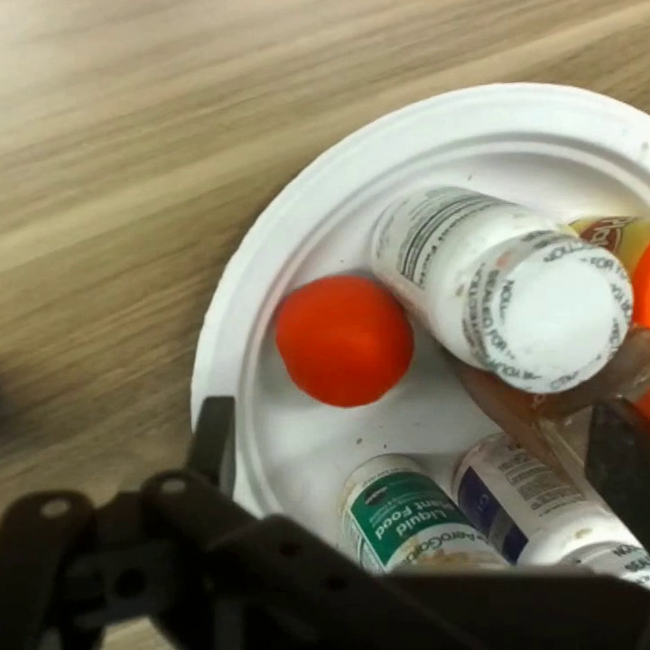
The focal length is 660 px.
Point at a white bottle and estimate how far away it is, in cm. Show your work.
Position in the image: (468, 262)
Edges: (460, 360), (535, 211)
Size in the image = √((535 - 460)² + (360 - 211)²) = 167 px
True size ≈ 4.3 cm
Distance = focal length · true size / size in the image = 660 · 4.3 / 167 = 17.0 cm
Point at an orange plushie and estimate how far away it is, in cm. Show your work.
Position in the image: (344, 340)
Edges: (319, 279), (372, 403)
Size in the image = √((372 - 319)² + (403 - 279)²) = 135 px
True size ≈ 4.3 cm
Distance = focal length · true size / size in the image = 660 · 4.3 / 135 = 21.0 cm
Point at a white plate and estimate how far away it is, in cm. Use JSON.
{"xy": [513, 104], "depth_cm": 20.8}
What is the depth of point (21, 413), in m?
0.236
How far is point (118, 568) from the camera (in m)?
0.111
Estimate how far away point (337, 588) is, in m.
0.084
